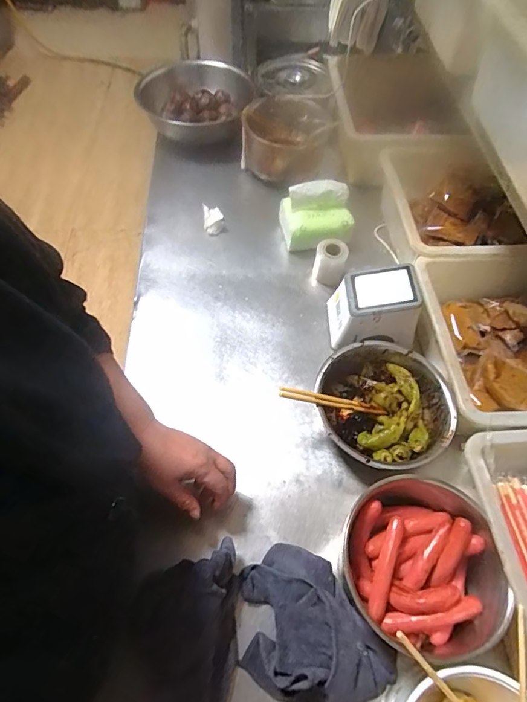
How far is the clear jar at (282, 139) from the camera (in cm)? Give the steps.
Opposite edges: (241, 129), (332, 129)
True size ~ 18.8 cm
Size in pixels = 332 - 241 = 91 px
Focal length ~ 430 px
Depth = focal length * true size / size in pixels = 430 * 18.8 / 91 = 88.8 cm
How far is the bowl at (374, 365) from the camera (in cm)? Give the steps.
Opposite edges: (317, 407), (456, 408)
True size ~ 19.3 cm
Size in pixels = sqrt((456 - 317)**2 + (408 - 407)**2) = 139 px
Depth = focal length * true size / size in pixels = 430 * 19.3 / 139 = 59.7 cm
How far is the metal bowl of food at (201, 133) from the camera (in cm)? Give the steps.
Opposite edges: (133, 95), (254, 95)
True size ~ 27.5 cm
Size in pixels = 254 - 133 = 121 px
Depth = focal length * true size / size in pixels = 430 * 27.5 / 121 = 97.7 cm
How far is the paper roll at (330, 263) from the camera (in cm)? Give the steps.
Opposite edges: (335, 239), (325, 286)
True size ~ 8.4 cm
Size in pixels = sqrt((335 - 325)**2 + (286 - 239)**2) = 48 px
Depth = focal length * true size / size in pixels = 430 * 8.4 / 48 = 75.2 cm
